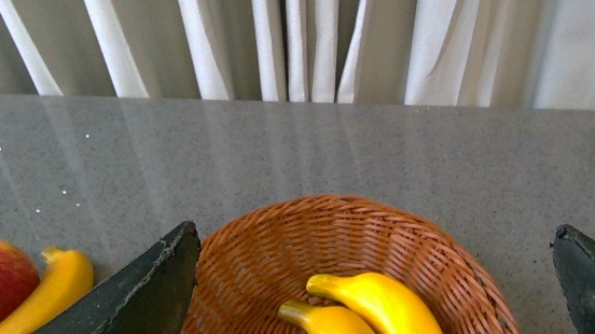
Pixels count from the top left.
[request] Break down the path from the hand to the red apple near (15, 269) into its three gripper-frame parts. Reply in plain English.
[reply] Getting the fingertips onto the red apple near (15, 269) requires moving 256 mm to the left, 178 mm down and 154 mm forward.
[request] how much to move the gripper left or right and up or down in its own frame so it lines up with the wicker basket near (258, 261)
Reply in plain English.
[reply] In gripper coordinates, pointing the fingers straight at the wicker basket near (258, 261) calls for a shift of 74 mm to the left and 183 mm down.
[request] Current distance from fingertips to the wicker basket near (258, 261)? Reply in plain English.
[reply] The wicker basket near (258, 261) is located 261 mm from the end effector's fingertips.
